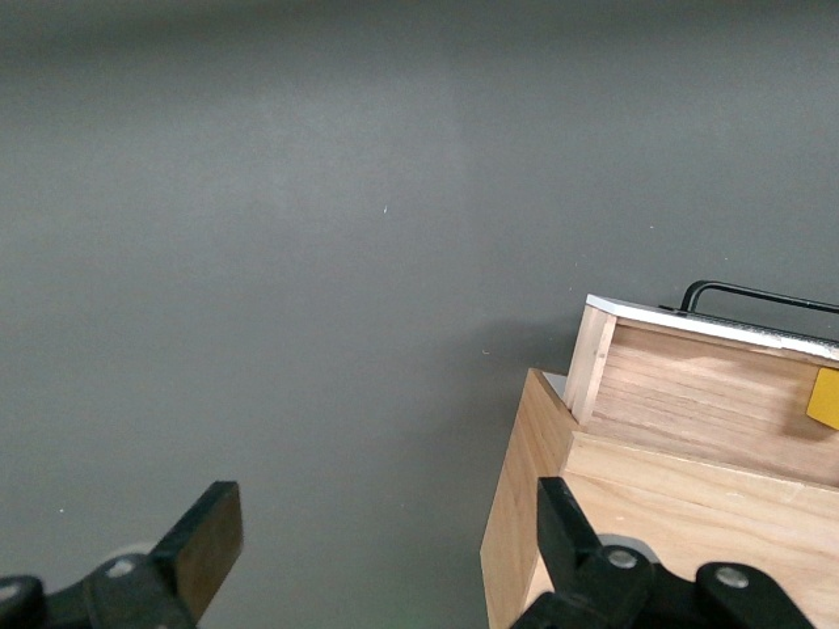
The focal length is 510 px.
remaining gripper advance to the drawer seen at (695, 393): 31.5 centimeters
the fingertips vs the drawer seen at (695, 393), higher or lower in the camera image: lower
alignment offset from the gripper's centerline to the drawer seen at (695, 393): 26.8 centimeters right / 3.6 centimeters down
